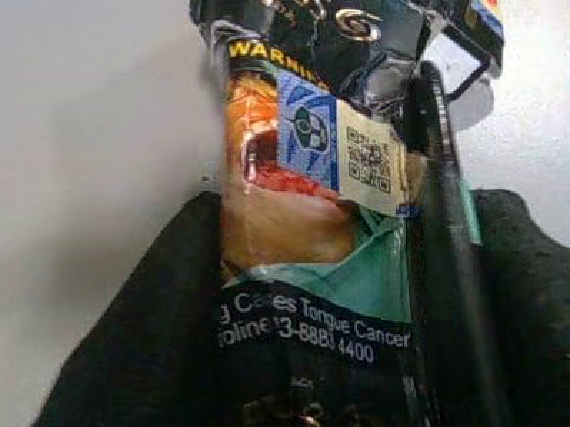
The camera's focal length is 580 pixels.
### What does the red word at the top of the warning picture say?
It's yellow, not red: "WARNING", partly creased.

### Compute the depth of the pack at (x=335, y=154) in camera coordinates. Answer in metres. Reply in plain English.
The distance between the lens and the pack at (x=335, y=154) is 0.095 m.

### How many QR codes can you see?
You can see one QR code.

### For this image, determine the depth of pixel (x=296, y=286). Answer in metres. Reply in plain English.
Judging by eye, pixel (x=296, y=286) is 0.080 m from the camera.

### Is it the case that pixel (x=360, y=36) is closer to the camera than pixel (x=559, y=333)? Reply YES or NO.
NO

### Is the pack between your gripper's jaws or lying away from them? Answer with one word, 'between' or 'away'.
Between

